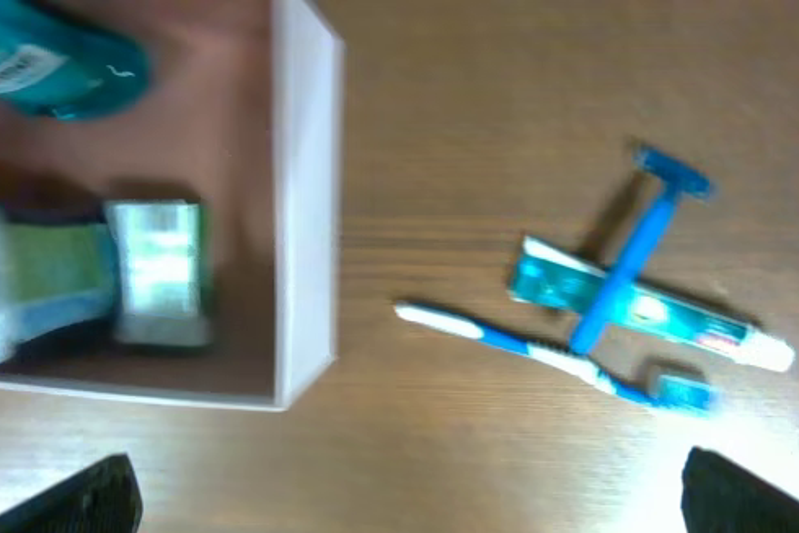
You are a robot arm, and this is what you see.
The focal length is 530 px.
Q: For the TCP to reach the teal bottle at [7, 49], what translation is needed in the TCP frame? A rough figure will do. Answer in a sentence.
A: Shift 0.17 metres to the left, 0.07 metres up and 0.18 metres forward.
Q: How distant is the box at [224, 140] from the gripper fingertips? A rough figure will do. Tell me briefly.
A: My estimate: 0.28 metres.
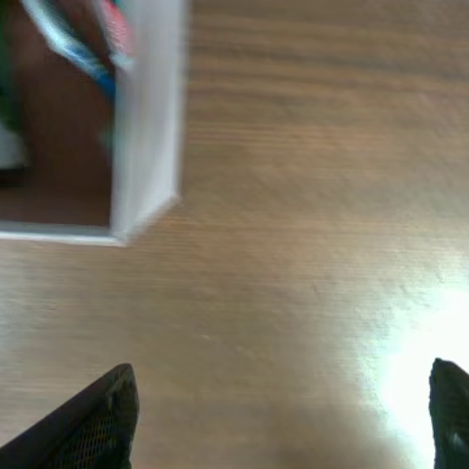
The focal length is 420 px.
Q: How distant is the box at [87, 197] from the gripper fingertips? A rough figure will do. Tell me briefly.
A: My estimate: 0.17 metres.
